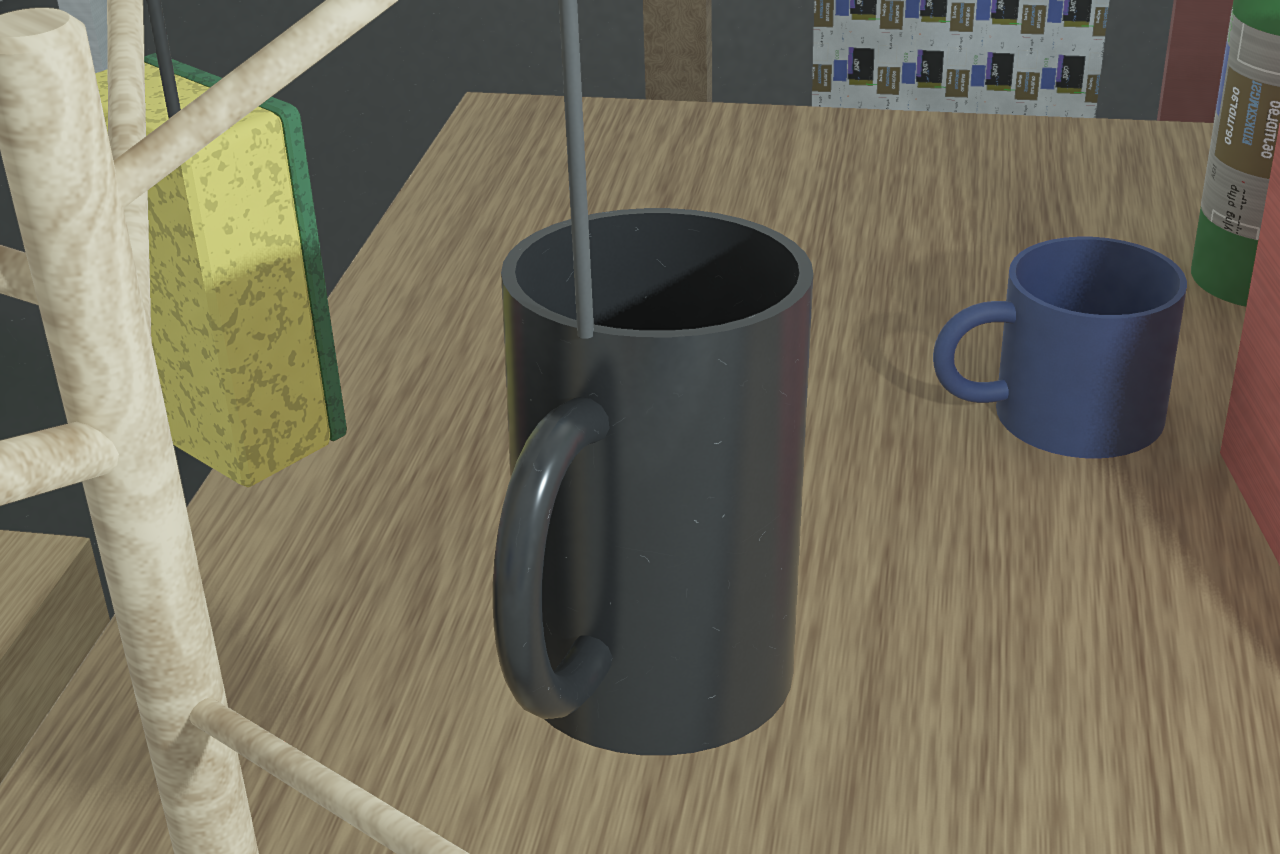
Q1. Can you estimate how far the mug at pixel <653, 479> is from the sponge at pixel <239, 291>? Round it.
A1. 19 centimetres

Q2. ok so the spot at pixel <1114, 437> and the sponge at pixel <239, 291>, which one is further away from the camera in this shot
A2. The spot at pixel <1114, 437>

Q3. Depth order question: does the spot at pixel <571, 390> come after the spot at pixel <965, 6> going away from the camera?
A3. No

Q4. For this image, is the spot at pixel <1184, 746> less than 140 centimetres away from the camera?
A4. Yes

